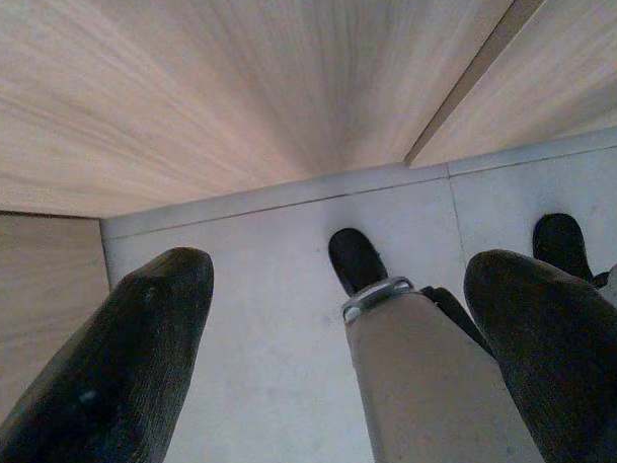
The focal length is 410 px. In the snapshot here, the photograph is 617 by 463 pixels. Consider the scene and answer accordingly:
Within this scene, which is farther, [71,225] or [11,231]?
[71,225]

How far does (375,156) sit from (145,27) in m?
0.423

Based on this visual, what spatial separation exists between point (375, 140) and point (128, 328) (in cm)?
42.5

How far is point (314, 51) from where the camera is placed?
0.214 meters

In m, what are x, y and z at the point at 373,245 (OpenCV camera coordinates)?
(0.101, 0.022, 0.640)

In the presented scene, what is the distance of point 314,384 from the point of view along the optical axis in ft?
2.158

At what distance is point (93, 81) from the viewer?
206 mm

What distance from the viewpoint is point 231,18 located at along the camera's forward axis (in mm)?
173

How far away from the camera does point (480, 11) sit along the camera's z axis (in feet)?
0.646

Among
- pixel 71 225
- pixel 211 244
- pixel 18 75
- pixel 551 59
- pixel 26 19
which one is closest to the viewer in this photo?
pixel 26 19

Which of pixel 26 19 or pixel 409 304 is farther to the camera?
pixel 409 304

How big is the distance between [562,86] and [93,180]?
429 mm

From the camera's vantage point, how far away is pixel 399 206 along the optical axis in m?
0.637

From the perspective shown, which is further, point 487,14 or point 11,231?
point 11,231

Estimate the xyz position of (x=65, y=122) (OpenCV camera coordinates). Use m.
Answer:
(-0.146, -0.066, 0.249)

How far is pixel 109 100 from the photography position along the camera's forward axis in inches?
9.07

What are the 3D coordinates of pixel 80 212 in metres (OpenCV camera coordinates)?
(-0.330, -0.028, 0.600)

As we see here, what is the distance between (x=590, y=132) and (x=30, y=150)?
692 millimetres

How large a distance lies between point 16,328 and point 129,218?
24.4 centimetres

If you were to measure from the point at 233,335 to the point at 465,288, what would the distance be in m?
0.609

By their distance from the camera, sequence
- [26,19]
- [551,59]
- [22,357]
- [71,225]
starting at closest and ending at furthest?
1. [26,19]
2. [551,59]
3. [22,357]
4. [71,225]

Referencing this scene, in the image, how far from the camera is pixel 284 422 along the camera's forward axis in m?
0.665

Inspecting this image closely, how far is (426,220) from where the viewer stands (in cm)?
63.3
